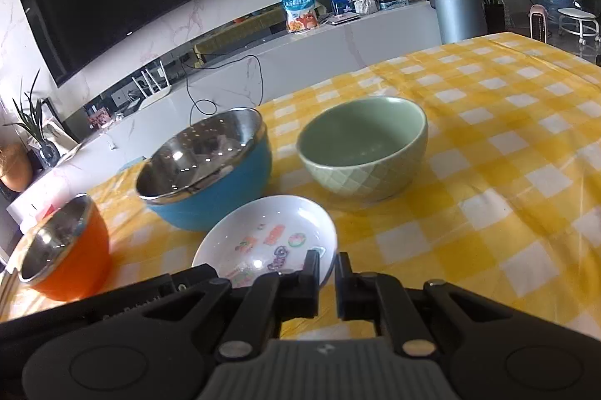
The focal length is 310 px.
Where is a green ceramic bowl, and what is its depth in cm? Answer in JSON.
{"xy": [364, 146], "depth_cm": 25.3}
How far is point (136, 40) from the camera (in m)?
1.28
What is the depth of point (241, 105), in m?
1.38
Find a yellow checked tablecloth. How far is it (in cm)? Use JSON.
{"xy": [520, 154], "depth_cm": 21.6}
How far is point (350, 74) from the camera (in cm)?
44.9
